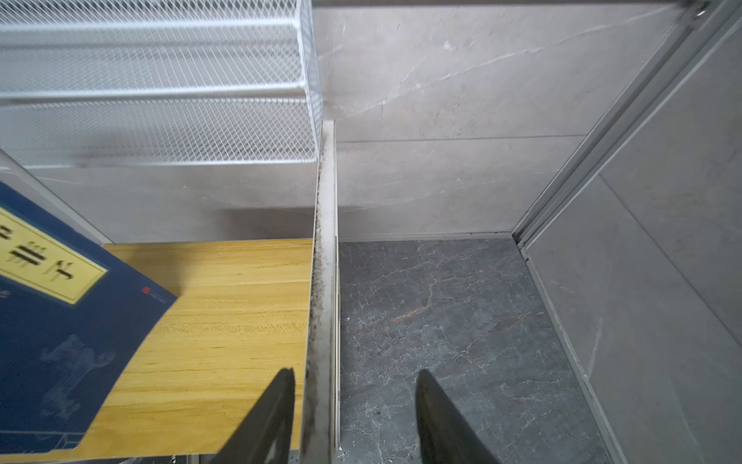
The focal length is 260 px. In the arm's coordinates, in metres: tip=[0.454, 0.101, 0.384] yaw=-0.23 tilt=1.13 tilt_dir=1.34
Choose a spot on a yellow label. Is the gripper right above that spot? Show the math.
Yellow label: at (60, 269)
Going straight down, the gripper lands at: (354, 433)
Gap right in the image ≈ -0.216 m
Gap up in the image ≈ 0.076 m
Image right, in the arm's axes = (cos(yaw), sin(yaw)) = (cos(-0.23), sin(-0.23)) = (0.974, -0.228)
Image up, in the arm's axes = (-sin(yaw), cos(yaw)) = (0.228, 0.974)
Move = gap right · image right + gap up · image up = -0.216 · (0.974, -0.228) + 0.076 · (0.228, 0.974) = (-0.193, 0.123) m
Target = tip + move = (0.454, 0.101) + (-0.193, 0.123) = (0.261, 0.224) m
Length of the move = √((-0.193)² + 0.123²) = 0.229 m
Lined up (within 0.02 m)? 0.229 ≥ 0.02, so no
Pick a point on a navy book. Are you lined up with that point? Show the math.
Navy book: at (81, 308)
Going straight down, the gripper lands at: (354, 433)
Gap right in the image ≈ -0.218 m
Gap up in the image ≈ 0.062 m
Image right, in the arm's axes = (cos(yaw), sin(yaw)) = (cos(-0.23), sin(-0.23)) = (0.974, -0.228)
Image up, in the arm's axes = (-sin(yaw), cos(yaw)) = (0.228, 0.974)
Move = gap right · image right + gap up · image up = -0.218 · (0.974, -0.228) + 0.062 · (0.228, 0.974) = (-0.198, 0.110) m
Target = tip + move = (0.454, 0.101) + (-0.198, 0.110) = (0.256, 0.211) m
Length of the move = √((-0.198)² + 0.110²) = 0.227 m
Lined up (within 0.02 m)? 0.227 ≥ 0.02, so no
